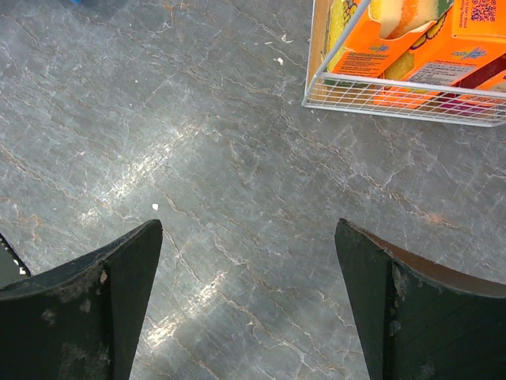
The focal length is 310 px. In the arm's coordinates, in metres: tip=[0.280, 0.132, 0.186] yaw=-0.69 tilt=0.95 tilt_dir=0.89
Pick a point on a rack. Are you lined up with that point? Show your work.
Rack: at (445, 104)
Where the gripper would land if lowered vertically: (251, 218)
Gap right in the picture: about 0.181 m
Gap up in the picture: about 0.103 m
Picture right, in the arm's axes = (cos(yaw), sin(yaw)) = (cos(-0.69), sin(-0.69)) = (0.771, -0.637)
Picture up, in the arm's axes = (-sin(yaw), cos(yaw)) = (0.637, 0.771)
Move = gap right * picture right + gap up * picture up = 0.181 * (0.771, -0.637) + 0.103 * (0.637, 0.771) = (0.205, -0.036) m
Goal = tip + move = (0.280, 0.132) + (0.205, -0.036) = (0.485, 0.096) m
Length of the move = sqrt(0.205^2 + (-0.036)^2) = 0.208 m
Lined up (within 0.02 m)? 0.208 >= 0.02, so no
